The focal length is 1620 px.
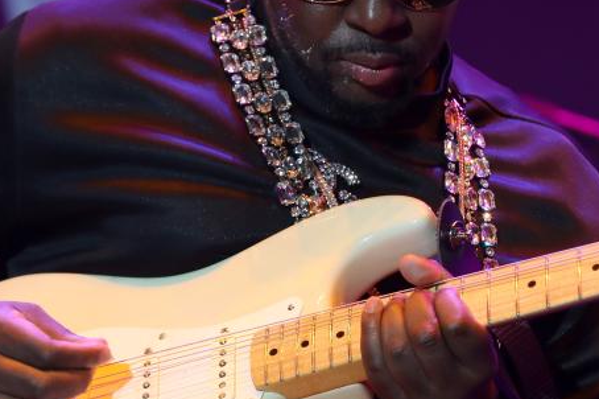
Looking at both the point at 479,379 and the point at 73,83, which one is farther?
the point at 73,83

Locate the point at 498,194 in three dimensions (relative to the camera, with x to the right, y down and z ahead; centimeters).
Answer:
(35, -1, 288)

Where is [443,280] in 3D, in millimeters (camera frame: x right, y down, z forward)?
(218, 122, 2439)

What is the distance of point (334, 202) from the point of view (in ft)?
9.36

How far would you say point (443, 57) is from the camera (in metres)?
3.08

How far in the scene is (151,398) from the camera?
2.61 metres

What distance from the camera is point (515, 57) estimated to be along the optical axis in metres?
6.59

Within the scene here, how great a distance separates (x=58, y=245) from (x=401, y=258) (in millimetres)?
699

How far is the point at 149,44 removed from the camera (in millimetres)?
3020

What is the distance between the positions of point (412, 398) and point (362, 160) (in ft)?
2.15

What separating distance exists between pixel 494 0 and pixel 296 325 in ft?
13.8

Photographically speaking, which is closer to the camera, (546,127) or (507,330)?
(507,330)

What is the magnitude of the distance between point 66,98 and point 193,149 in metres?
0.26

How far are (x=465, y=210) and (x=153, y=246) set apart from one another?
55cm

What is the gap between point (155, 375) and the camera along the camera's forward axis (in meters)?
2.64

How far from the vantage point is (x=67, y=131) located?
116 inches

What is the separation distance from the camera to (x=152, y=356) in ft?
8.73

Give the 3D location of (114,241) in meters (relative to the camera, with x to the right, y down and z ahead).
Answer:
(-0.33, 0.07, 2.91)

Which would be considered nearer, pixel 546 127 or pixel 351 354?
pixel 351 354

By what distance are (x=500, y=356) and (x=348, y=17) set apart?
2.08 feet

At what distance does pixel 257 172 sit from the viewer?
9.50ft
